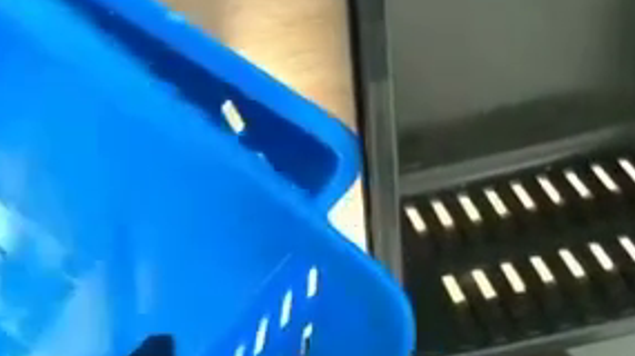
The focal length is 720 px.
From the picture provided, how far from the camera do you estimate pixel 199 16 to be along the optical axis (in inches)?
6.76

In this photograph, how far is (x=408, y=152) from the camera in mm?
209

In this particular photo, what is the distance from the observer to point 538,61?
201 mm

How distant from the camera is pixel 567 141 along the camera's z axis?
217 mm

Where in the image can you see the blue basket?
(279, 350)

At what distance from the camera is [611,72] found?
207 mm
